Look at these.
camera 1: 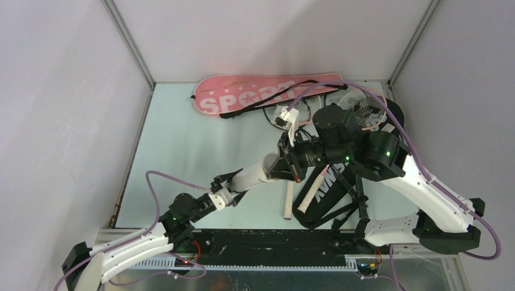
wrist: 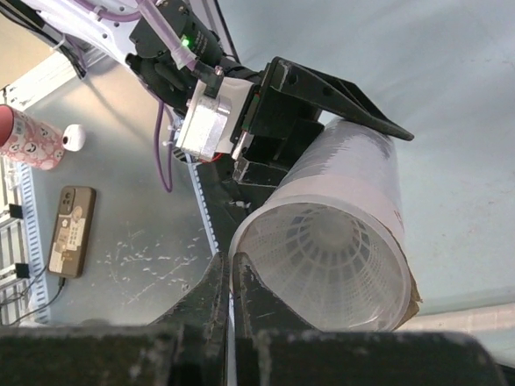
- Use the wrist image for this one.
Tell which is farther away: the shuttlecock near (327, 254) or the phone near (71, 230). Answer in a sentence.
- Of the shuttlecock near (327, 254) and the phone near (71, 230), the one sitting further away is the phone.
